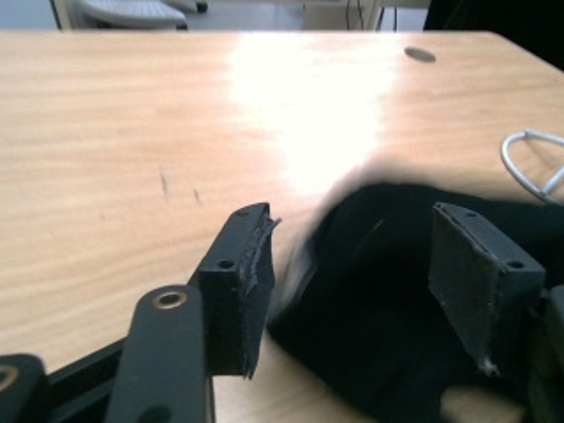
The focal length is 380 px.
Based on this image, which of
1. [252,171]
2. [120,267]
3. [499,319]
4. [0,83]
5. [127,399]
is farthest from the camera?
[0,83]

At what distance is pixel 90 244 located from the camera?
247mm

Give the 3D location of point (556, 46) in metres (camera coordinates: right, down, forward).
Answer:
(0.810, -0.488, 1.061)

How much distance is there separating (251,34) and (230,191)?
1.028ft

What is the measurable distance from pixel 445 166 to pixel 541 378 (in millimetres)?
321

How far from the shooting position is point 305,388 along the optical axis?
0.647 ft

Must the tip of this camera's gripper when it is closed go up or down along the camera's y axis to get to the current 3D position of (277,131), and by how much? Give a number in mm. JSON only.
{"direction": "up", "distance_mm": 83}

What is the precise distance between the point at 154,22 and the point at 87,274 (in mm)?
1792

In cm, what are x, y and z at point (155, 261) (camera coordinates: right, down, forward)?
(-7.7, 3.1, 24.3)

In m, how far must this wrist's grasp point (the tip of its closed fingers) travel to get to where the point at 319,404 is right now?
0.12

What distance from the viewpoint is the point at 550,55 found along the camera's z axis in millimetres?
1079

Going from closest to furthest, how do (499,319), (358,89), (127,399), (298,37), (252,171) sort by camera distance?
(127,399) < (499,319) < (252,171) < (358,89) < (298,37)

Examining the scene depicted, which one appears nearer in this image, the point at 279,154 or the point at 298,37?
the point at 279,154

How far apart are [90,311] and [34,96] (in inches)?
9.42

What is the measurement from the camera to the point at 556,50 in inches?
41.82

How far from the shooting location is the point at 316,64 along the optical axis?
1.570 feet

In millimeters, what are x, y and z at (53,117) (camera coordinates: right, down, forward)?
(-191, -80, 337)

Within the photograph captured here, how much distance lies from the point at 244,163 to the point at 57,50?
0.857 feet

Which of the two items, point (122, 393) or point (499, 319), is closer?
point (122, 393)

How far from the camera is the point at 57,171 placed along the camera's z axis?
0.29 meters

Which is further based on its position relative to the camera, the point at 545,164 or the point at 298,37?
the point at 298,37

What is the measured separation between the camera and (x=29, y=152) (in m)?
0.30

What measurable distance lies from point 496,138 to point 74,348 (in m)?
0.43

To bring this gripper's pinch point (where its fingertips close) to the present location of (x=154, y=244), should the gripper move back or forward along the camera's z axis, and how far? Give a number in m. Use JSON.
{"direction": "forward", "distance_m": 0.140}

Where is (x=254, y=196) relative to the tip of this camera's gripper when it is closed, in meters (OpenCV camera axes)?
(-0.039, -0.019, 0.183)

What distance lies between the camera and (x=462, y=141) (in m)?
0.39

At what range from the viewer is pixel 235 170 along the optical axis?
12.39 inches
